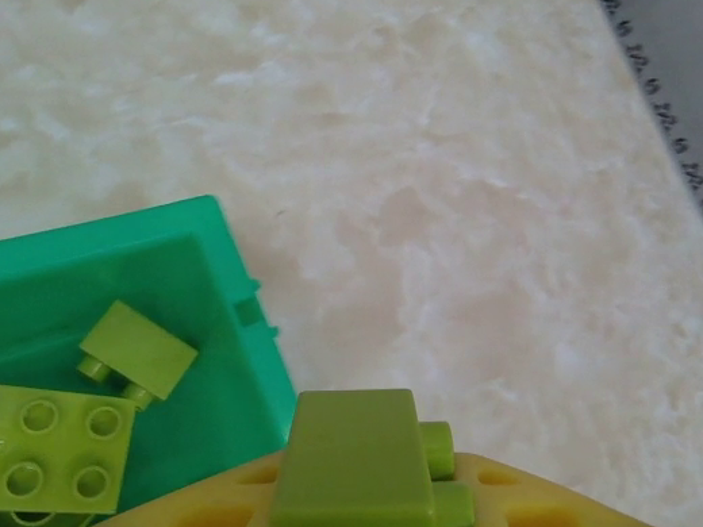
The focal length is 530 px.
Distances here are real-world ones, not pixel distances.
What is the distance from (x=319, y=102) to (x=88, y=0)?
4.30 inches

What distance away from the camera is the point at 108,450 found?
0.150 metres

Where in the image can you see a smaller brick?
(139,350)

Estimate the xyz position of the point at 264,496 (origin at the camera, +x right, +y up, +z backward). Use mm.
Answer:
(-12, -32, -73)

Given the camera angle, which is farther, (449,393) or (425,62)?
(425,62)

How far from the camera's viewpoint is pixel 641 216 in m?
0.360

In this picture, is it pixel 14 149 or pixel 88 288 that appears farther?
pixel 14 149

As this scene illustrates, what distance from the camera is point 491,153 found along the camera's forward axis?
1.034ft

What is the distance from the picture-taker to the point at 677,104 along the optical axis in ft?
1.506

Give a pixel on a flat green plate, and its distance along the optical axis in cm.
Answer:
(27, 446), 14.2 cm

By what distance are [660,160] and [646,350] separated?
154 millimetres

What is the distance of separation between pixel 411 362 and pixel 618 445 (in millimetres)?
141

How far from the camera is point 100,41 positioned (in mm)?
234

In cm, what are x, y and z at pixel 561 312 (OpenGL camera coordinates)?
(12.2, -2.9, -30.2)

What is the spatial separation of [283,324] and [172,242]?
0.093 metres

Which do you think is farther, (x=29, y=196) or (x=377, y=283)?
(x=377, y=283)

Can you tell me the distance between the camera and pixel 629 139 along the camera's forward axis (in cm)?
38.0

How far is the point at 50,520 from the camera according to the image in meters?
0.155

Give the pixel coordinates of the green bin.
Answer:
[204, 247]

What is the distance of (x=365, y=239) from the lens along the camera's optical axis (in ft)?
0.857
